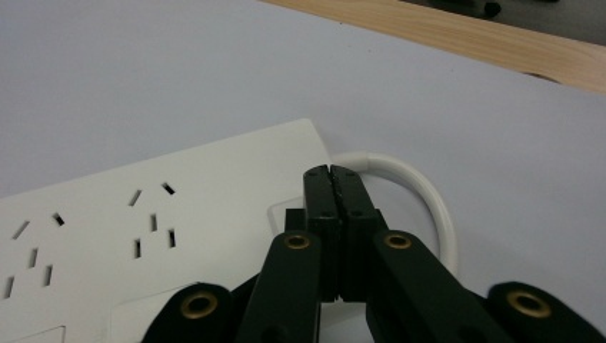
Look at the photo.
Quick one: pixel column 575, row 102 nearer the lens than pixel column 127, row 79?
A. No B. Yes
B
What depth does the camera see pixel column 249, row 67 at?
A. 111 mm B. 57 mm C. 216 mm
C
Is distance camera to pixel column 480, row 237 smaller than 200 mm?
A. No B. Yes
B
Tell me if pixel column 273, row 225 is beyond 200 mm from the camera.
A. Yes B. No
B
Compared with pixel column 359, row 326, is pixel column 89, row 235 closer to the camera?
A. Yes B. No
B
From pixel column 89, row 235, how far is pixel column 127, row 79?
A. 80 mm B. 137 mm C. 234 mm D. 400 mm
B
